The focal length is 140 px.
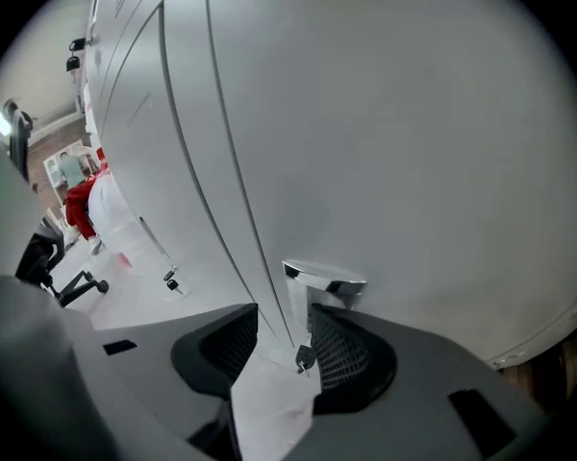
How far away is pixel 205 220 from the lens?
4.20 inches

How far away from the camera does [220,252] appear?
0.119m

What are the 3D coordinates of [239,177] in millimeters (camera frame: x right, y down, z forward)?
(-22, -24, 62)

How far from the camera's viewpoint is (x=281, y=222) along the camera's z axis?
69 mm

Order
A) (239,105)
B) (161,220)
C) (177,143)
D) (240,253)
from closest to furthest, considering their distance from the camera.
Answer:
(239,105) < (177,143) < (240,253) < (161,220)

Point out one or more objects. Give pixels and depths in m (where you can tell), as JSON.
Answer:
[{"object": "small key", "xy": [303, 358]}, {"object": "locker door", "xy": [409, 160]}, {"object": "chrome handle", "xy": [324, 278], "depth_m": 0.073}]

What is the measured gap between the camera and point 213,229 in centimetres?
11.0

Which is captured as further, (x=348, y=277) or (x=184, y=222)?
(x=184, y=222)

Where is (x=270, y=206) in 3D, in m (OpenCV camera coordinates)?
(-0.008, -0.011, 0.066)

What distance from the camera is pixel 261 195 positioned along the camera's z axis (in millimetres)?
64

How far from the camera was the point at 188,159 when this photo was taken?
0.067 meters

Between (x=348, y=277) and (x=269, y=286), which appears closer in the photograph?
(x=348, y=277)

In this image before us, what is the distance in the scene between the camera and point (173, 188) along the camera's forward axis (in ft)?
0.344

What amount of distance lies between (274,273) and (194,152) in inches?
3.44

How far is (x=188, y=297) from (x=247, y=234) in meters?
0.506

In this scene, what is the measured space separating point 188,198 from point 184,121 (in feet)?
0.210

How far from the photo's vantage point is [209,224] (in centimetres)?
10.8

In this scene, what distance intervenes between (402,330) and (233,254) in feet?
0.375
